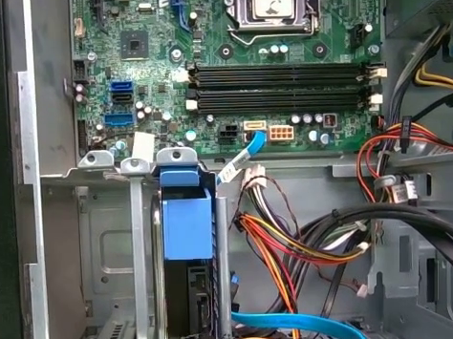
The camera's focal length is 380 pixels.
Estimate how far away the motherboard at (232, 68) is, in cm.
29.6
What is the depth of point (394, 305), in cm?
30.5
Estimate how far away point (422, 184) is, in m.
0.263
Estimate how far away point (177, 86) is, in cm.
30.2
